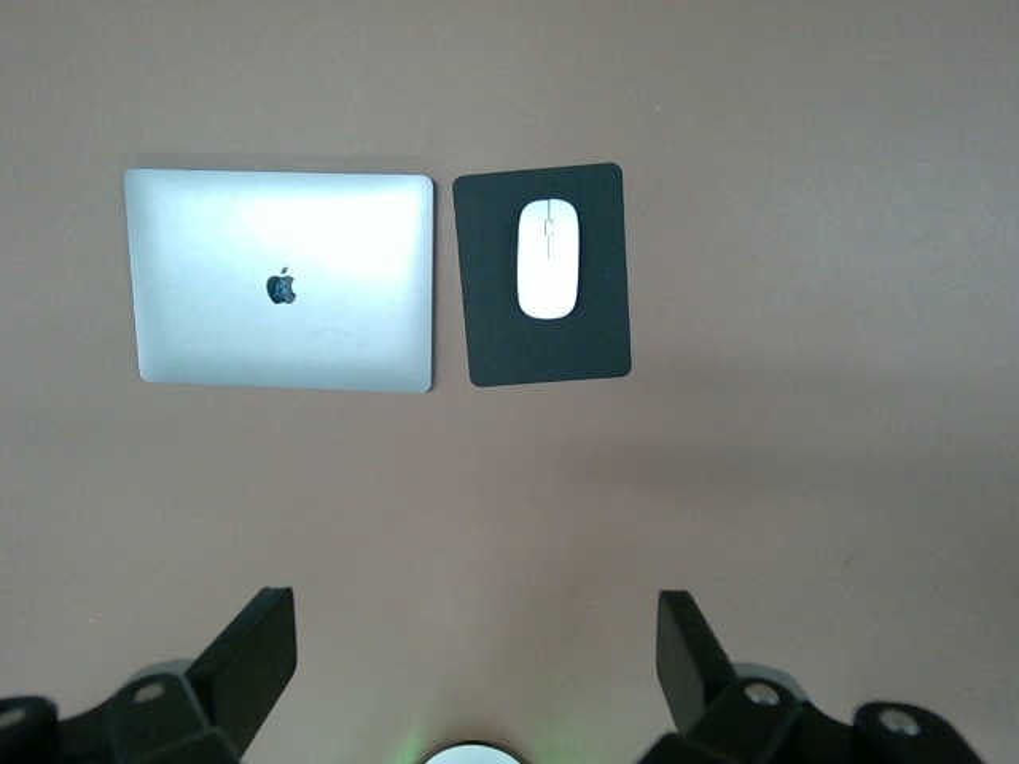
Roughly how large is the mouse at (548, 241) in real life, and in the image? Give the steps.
True span ≈ 11.4 cm
Edge pixels: (548, 199), (548, 319)
Apparent span = 319 − 199 = 120 px
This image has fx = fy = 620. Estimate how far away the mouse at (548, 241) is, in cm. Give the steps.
Distance = focal length × true span ÷ apparent span = 620 × 11.4 ÷ 120 = 58.9 cm
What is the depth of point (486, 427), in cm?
64.1
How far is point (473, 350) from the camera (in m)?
0.63
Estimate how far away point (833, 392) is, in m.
0.62
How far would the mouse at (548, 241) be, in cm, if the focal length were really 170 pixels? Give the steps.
Distance = focal length × true span ÷ apparent span = 170 × 11.4 ÷ 120 = 16.1 cm
